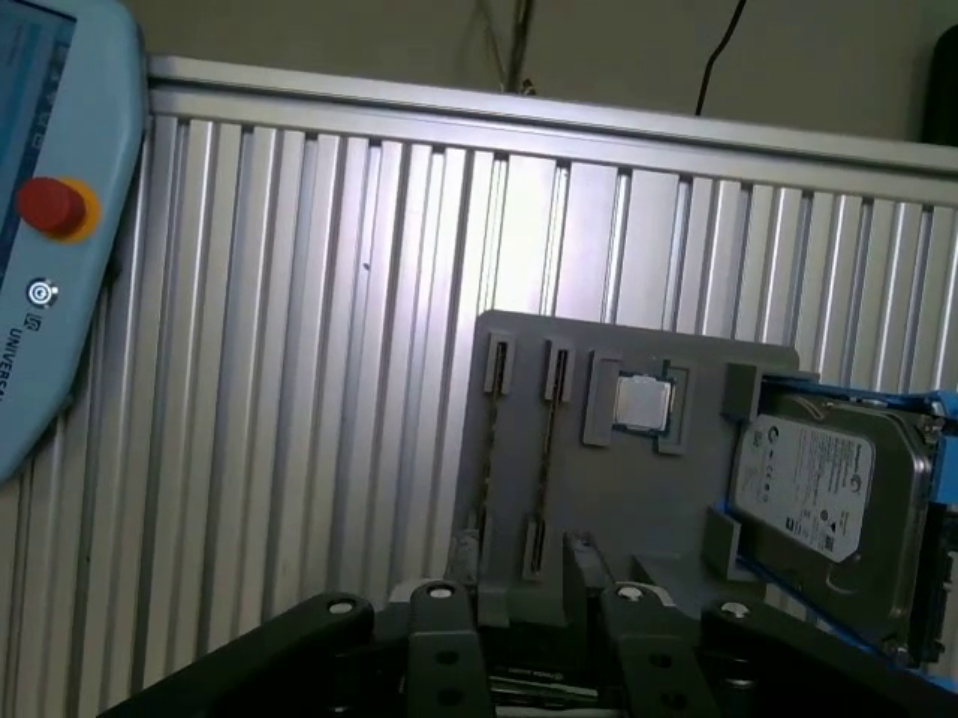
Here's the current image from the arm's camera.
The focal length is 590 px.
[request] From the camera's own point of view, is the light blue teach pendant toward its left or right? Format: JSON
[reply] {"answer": "left"}
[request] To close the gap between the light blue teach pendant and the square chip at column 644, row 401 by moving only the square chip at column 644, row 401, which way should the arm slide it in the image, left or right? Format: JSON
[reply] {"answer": "left"}
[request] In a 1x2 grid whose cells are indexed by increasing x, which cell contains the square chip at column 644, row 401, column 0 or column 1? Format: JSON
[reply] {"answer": "column 1"}
